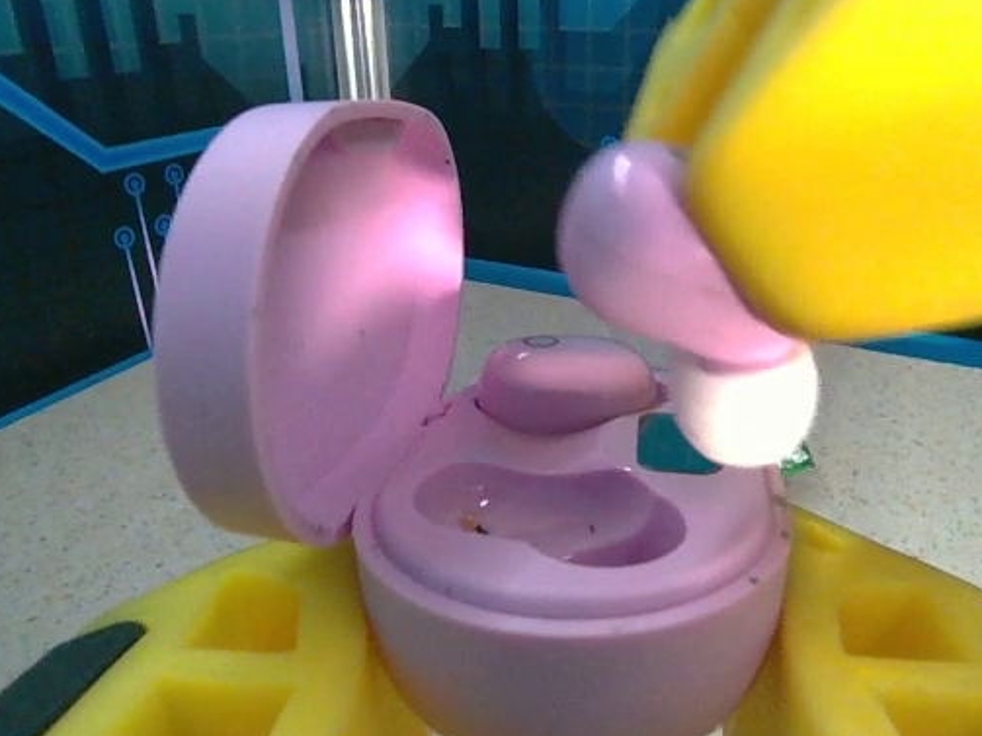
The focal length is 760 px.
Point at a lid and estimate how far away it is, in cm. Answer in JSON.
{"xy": [315, 256], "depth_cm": 7.5}
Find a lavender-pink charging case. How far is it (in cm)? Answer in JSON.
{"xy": [565, 592], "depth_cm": 5.3}
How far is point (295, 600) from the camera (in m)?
0.07
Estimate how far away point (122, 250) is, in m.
0.60
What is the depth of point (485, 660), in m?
0.05
